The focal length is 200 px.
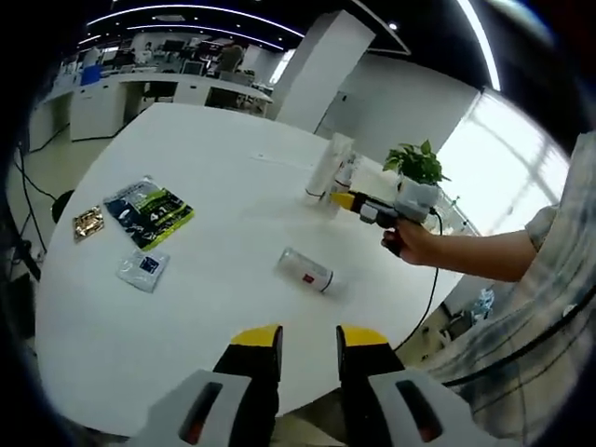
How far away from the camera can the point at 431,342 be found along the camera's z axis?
1.342 metres

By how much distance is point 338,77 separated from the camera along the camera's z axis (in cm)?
212.6

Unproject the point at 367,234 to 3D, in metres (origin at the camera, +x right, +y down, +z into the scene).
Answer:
(0.163, -0.005, 0.511)

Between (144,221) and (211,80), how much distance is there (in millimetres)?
2772

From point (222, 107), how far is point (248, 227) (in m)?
3.176

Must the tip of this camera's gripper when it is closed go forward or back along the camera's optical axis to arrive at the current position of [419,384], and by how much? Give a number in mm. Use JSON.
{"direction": "back", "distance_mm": 79}

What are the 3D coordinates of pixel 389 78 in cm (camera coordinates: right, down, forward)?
(134.0, -253.2, 219.4)

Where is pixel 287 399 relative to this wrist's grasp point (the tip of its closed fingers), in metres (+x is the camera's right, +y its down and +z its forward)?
(-0.019, 0.132, 0.037)

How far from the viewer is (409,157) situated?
0.907 metres

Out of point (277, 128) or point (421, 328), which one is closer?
point (277, 128)

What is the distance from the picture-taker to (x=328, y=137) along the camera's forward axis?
3276 mm

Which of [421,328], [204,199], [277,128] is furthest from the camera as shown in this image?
[421,328]

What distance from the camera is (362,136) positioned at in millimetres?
2758

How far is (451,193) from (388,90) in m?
1.856

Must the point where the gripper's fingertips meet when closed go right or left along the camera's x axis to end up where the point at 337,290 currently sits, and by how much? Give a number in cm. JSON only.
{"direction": "right", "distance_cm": 5.5}

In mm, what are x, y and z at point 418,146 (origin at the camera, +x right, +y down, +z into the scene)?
(709, -565, 1005)

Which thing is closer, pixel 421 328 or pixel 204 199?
pixel 204 199

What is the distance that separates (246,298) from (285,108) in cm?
279.2

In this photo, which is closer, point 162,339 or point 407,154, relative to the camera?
point 162,339

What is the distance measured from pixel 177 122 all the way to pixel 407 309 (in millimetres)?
889

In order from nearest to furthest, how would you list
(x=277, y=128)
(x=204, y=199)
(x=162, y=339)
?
1. (x=162, y=339)
2. (x=204, y=199)
3. (x=277, y=128)

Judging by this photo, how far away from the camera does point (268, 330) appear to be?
0.099m

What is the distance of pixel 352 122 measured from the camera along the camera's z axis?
2858 millimetres

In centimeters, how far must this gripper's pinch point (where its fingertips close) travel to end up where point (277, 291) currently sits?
14.9

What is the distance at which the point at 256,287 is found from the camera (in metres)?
0.254

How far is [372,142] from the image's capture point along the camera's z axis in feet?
8.665

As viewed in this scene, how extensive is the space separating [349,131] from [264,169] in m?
3.004
